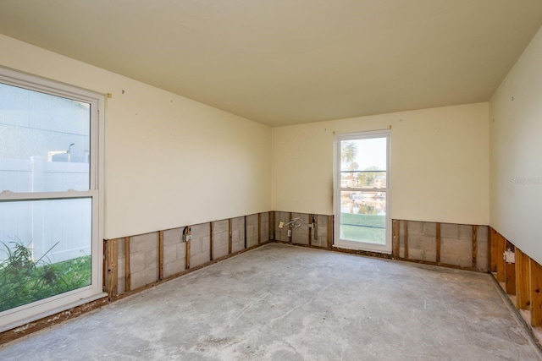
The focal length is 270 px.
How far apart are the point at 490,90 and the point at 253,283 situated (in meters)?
3.98

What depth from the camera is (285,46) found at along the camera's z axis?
2.38 m

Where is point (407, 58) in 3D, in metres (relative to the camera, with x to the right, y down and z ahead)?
(1.34, -1.19, 2.60)

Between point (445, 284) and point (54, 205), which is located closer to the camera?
point (54, 205)

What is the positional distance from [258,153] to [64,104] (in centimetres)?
333

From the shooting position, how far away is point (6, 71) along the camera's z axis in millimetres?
2270

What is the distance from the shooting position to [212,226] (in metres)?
4.31

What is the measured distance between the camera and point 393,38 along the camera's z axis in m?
2.23

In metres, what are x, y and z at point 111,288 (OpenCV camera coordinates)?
(-1.76, 1.20, 2.93)

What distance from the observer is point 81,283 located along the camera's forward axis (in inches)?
110

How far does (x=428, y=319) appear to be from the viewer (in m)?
2.59

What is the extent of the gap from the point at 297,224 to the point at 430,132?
2.94 metres

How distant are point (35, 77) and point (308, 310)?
345 cm

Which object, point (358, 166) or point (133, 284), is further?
point (358, 166)

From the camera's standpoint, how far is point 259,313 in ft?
8.80

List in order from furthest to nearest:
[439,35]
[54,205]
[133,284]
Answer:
[133,284] > [54,205] > [439,35]

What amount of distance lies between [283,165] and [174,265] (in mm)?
3034

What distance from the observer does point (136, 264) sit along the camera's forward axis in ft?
10.5

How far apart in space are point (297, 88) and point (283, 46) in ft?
3.52

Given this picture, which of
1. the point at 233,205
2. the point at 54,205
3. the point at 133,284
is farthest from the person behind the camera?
the point at 233,205

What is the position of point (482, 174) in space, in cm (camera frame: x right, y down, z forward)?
(319, -9, 401)

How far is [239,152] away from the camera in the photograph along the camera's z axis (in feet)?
16.2

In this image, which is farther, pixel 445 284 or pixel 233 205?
pixel 233 205
